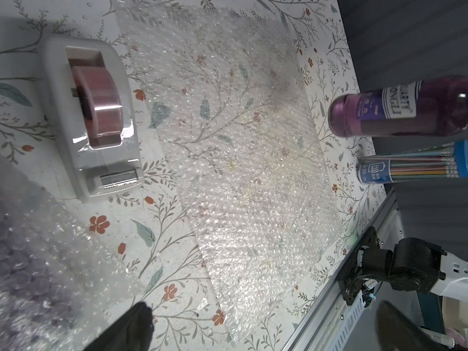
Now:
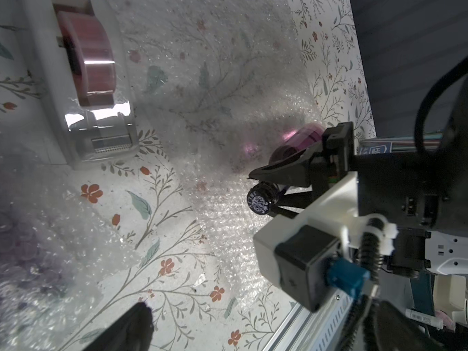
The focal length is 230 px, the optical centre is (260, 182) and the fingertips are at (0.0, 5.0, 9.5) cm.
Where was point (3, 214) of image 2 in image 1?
[20, 252]
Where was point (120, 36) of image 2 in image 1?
[126, 80]
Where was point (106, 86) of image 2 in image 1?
[114, 128]
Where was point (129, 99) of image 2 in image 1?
[134, 134]
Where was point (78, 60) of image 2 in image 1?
[89, 107]
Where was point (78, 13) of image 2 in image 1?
[90, 66]
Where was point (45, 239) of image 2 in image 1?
[56, 272]
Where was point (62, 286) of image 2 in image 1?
[71, 318]
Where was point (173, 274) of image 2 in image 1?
[176, 300]
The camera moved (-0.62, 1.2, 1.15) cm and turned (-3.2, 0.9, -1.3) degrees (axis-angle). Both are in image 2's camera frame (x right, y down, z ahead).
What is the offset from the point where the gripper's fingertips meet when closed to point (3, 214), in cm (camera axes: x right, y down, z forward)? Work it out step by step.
Match in image 1: (20, 252)
Lens distortion: small, but non-square pixels can throw off triangulation
Depth by eye ≈ 12.8 cm
Right of the camera = (x − centre x) × depth ÷ focal length = (3 − 260) × 12.8 ÷ 230 = -14.3 cm
Down from the camera = (y − centre y) × depth ÷ focal length = (214 − 182) × 12.8 ÷ 230 = 1.8 cm
From the fingertips = (right, down, depth) − fingertips = (-14.3, 1.8, 12.8) − (0.0, 5.0, 9.5) = (-14.3, -3.2, 3.3) cm
If I closed now, would that point be between the fingertips? no
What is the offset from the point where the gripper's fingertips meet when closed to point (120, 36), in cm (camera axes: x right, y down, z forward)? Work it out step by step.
Match in image 1: (126, 80)
Lens distortion: small
With the camera's turn undone = (126, 80) rotated by (3.2, -0.9, 1.3) degrees = (120, 60)
Shift in y = 60 − 36 = 24 px
Pixels from centre = 60 − 182 = -122 px
Depth = (focal length × move down − pixels from centre × move ahead) ÷ shift = (230 × 1.2 − (-122) × 1.15) ÷ 24 = (276 − (-140.3)) ÷ 24 = 416.3 ÷ 24 = 17.3 cm
Right of the camera ≈ -10.6 cm
Down from the camera ≈ -10.3 cm
From the fingertips = (right, down, depth) − fingertips = (-10.6, -10.3, 17.3) − (0.0, 5.0, 9.5) = (-10.6, -15.3, 7.8) cm
If I closed now, would that point be between the fingertips? no
